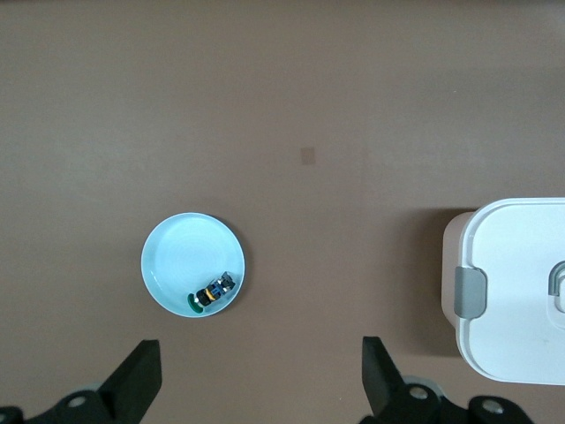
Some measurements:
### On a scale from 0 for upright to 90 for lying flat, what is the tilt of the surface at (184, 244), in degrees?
88°

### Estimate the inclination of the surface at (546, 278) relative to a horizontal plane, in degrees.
1°

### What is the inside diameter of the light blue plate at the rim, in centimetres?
17.4 centimeters

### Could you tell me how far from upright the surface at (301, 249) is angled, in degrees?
90°

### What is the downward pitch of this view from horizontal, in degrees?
85°

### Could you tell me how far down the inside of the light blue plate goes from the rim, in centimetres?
1.7 centimeters

